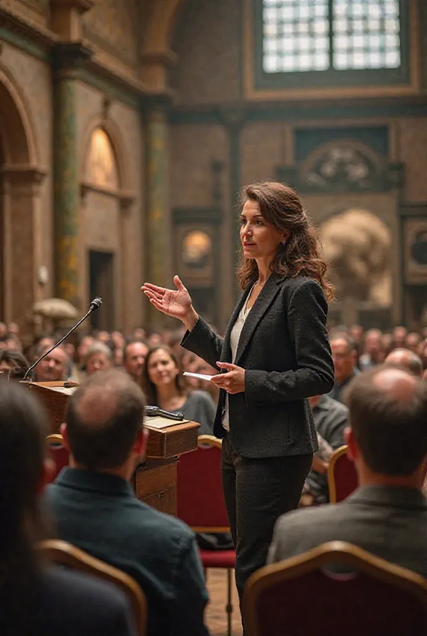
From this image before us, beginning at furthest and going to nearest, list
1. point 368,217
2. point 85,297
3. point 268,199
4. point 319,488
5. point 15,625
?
point 368,217, point 85,297, point 319,488, point 268,199, point 15,625

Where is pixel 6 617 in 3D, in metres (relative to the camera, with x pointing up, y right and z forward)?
(-0.53, -0.37, 1.78)

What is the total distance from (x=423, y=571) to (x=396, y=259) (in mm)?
22652

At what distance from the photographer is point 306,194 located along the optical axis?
24938 mm

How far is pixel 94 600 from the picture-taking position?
1825 mm

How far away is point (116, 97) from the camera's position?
21469 millimetres

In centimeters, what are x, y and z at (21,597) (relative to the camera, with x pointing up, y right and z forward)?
(-49, -34, 177)

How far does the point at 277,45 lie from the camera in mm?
25609

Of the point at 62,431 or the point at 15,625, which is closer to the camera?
the point at 15,625

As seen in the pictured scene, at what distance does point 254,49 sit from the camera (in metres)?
25.3

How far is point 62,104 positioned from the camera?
1783 centimetres

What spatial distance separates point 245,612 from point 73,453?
0.57 meters

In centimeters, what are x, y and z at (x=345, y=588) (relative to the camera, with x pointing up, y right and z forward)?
(-59, 29, 217)

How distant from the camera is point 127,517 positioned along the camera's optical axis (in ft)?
7.89

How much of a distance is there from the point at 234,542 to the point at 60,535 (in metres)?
1.62

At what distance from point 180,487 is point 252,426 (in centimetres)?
191

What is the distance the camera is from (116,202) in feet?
72.0

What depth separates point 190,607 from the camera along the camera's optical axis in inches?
95.3

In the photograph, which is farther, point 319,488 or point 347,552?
point 319,488

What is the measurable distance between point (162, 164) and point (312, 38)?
17.8 feet

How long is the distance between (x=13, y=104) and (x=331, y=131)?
35.1 ft

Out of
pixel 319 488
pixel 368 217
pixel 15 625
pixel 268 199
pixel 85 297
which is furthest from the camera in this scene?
pixel 368 217

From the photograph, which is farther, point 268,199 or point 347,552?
point 268,199
